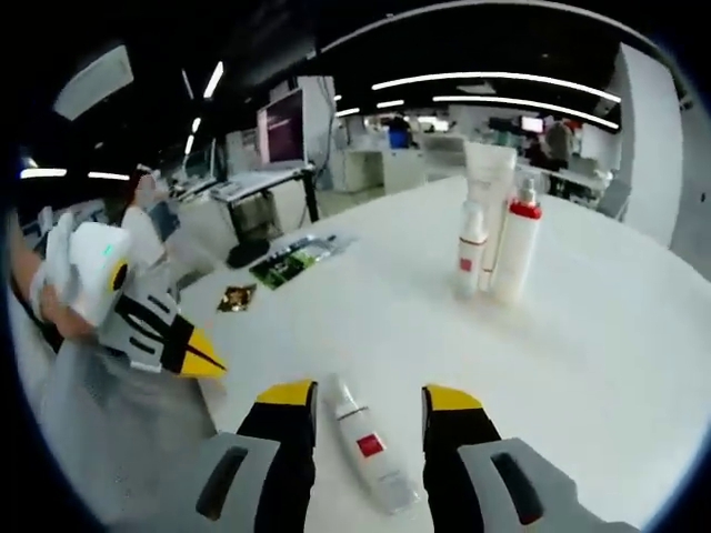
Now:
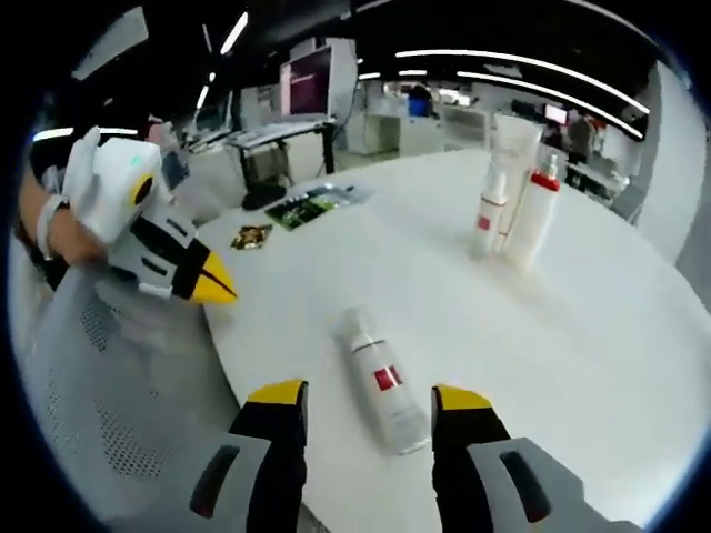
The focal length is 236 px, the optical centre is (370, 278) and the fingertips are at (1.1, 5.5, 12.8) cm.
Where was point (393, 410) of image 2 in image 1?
[380, 474]
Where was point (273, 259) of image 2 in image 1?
[259, 321]
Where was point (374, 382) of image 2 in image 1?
[359, 450]
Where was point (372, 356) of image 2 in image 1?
[357, 423]
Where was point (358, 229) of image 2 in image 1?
[340, 282]
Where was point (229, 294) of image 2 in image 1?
[217, 368]
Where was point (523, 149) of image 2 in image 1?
[498, 177]
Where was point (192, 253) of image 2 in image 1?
[177, 331]
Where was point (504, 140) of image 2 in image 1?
[478, 170]
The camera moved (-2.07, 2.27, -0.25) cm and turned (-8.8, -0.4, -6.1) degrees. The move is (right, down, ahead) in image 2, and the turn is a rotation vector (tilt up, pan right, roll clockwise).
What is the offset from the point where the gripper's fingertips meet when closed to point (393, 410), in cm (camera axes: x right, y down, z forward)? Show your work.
Same point in image 1: (380, 474)
Lens distortion: too large to triangulate
Depth by eye ≈ 12.9 cm
Right of the camera ≈ 1.5 cm
Down from the camera ≈ 8.1 cm
From the fingertips = (right, down, depth) − fingertips = (1.5, 8.1, 12.9) − (1.1, 5.5, 12.8) = (0.4, 2.6, 0.1) cm
Between the fingers? no
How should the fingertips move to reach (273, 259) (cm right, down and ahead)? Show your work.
Same point in image 1: (259, 321)
Lens distortion: too large to triangulate
Depth by eye ≈ 28.9 cm
Right of the camera ≈ -12.6 cm
Down from the camera ≈ -2.5 cm
From the fingertips = (right, down, depth) − fingertips = (-12.6, -2.5, 28.9) − (1.1, 5.5, 12.8) = (-13.7, -8.0, 16.1) cm
Between the fingers? no
